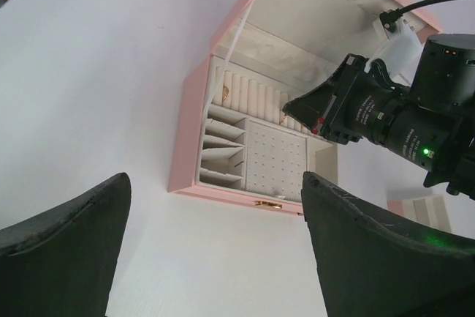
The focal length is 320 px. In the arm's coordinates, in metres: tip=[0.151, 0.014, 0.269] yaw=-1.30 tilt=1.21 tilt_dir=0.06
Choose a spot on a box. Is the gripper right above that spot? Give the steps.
Box: at (302, 20)
Where the gripper would land: (110, 211)
Offset right in the image: about 0.172 m
Offset up in the image: about 0.219 m
Image right, in the arm's axes = (cos(yaw), sin(yaw)) = (cos(-1.30), sin(-1.30)) = (0.267, -0.964)
Image up, in the arm's axes = (-sin(yaw), cos(yaw)) = (0.964, 0.267)
Move = offset right * image right + offset up * image up = 0.172 * (0.267, -0.964) + 0.219 * (0.964, 0.267) = (0.257, -0.107) m
New position = tip + move = (0.151, 0.014) + (0.257, -0.107) = (0.408, -0.093) m
Length of the move = sqrt(0.257^2 + (-0.107)^2) = 0.278 m
Lined up (within 0.02 m)? 0.278 >= 0.02, so no
